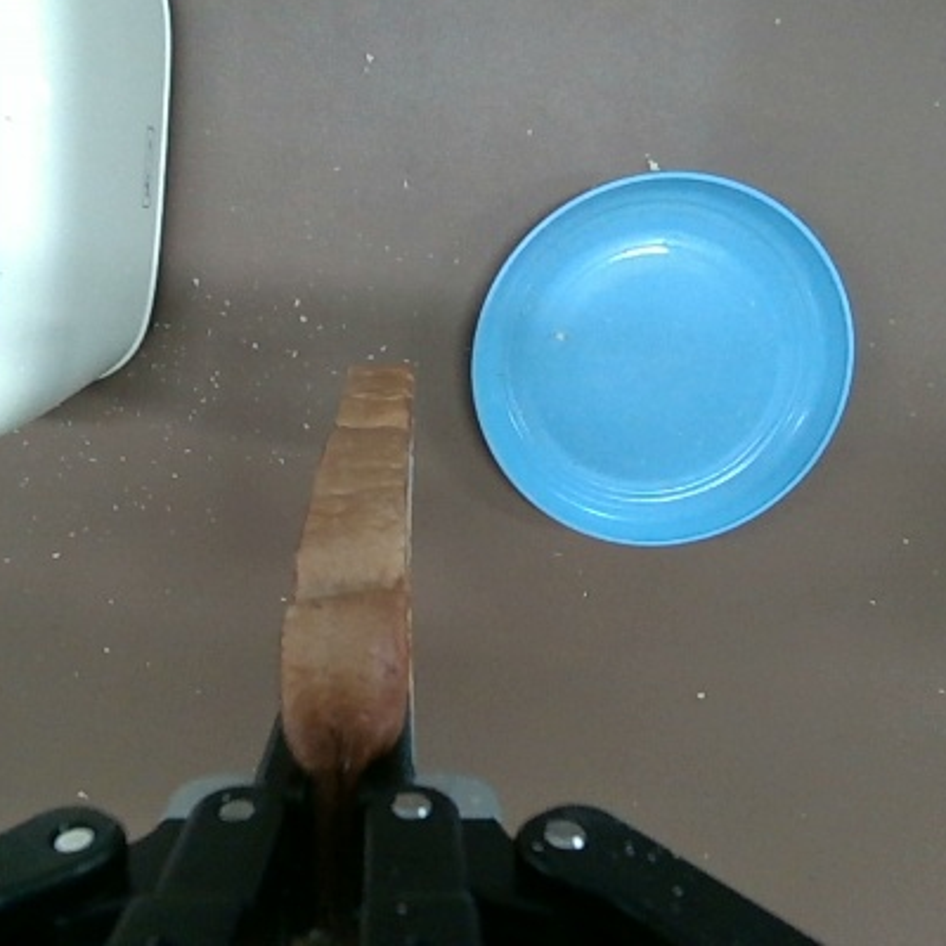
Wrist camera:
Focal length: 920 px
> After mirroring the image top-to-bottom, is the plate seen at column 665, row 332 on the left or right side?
right
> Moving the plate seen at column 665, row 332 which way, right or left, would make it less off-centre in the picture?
left
